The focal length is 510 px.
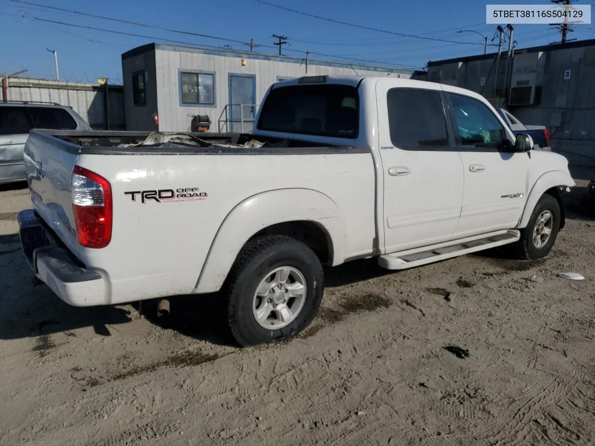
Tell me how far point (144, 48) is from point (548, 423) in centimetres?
1669

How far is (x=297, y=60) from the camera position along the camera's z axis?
19250 mm

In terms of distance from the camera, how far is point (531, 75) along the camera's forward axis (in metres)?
19.5

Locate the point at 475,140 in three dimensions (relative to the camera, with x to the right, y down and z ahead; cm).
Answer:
(179, -83, 514)

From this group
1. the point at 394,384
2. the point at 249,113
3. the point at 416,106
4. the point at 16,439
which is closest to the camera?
the point at 16,439

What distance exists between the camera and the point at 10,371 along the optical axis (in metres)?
3.35

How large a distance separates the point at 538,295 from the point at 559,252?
1965 mm

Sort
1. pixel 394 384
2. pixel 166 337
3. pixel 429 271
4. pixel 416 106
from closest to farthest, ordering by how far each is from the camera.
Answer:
pixel 394 384
pixel 166 337
pixel 416 106
pixel 429 271

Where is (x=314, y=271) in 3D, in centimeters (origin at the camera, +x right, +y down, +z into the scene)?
(13, 36, 383)

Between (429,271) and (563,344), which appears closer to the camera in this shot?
(563,344)

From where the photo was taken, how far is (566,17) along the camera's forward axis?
24.0m

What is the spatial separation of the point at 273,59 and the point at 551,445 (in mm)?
17725

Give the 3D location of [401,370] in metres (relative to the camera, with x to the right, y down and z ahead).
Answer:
(0.71, 1.01, 3.49)

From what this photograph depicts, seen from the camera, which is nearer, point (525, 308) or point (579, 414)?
point (579, 414)

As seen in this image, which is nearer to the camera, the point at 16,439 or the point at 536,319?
the point at 16,439

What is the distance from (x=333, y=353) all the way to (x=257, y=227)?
3.55 ft

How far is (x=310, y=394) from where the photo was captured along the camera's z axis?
3178mm

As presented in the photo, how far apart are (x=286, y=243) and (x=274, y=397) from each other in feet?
3.47

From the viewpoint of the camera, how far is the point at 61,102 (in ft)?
60.3

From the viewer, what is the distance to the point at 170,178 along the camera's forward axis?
120 inches

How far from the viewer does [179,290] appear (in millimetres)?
3279

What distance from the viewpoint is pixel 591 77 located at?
17500mm

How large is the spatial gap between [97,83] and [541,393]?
63.0ft
